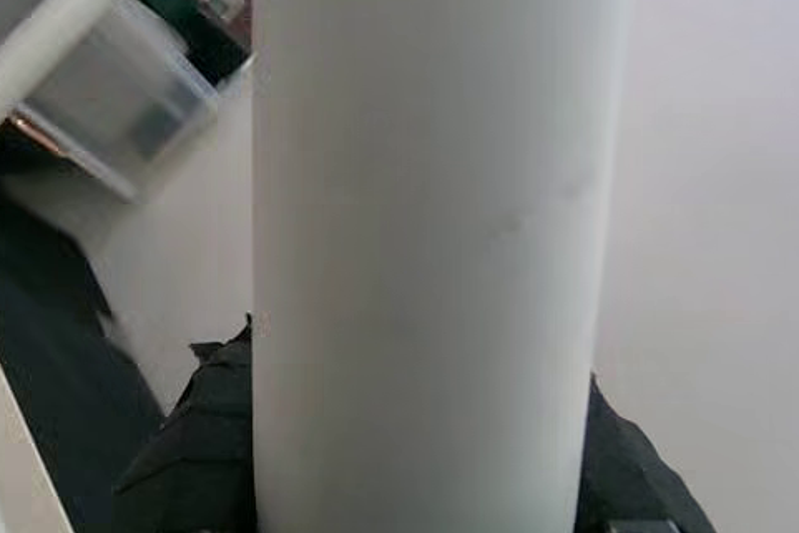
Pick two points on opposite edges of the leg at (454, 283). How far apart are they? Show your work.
Physical size ≈ 3.1 cm
Edge pixels: (255, 282), (600, 285)
Apparent size = √((600 − 255)² + (285 − 282)²) = 345 px
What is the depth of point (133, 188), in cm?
76.0
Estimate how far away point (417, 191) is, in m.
0.054
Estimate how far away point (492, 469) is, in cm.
5.6
